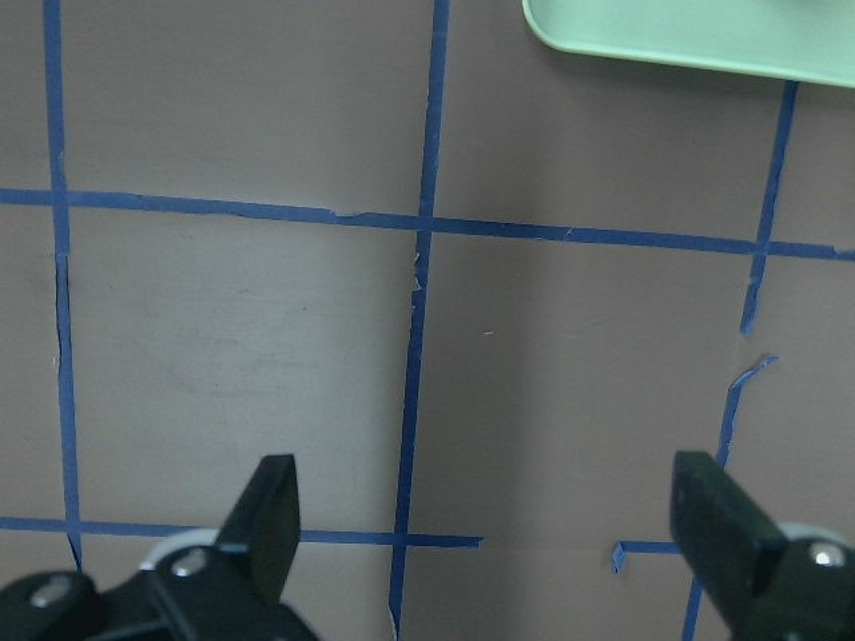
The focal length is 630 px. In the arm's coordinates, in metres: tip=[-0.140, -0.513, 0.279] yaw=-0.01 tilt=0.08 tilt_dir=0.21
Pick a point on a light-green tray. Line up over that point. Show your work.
Light-green tray: at (779, 39)
Spot straight below the gripper: (431, 299)
Gap right in the image ≈ 0.234 m
Gap up in the image ≈ 0.167 m
Image right, in the arm's axes = (cos(yaw), sin(yaw)) = (cos(-0.01), sin(-0.01)) = (1.000, -0.010)
Image up, in the arm's axes = (-sin(yaw), cos(yaw)) = (0.010, 1.000)
Move = gap right × image right + gap up × image up = 0.234 × (1.000, -0.010) + 0.167 × (0.010, 1.000) = (0.236, 0.165) m
Goal = tip + move = (-0.140, -0.513) + (0.236, 0.165) = (0.096, -0.348) m
Distance to move = √(0.236² + 0.165²) = 0.288 m
Lined up before the move (within 0.02 m)? 0.288 ≥ 0.02, so no
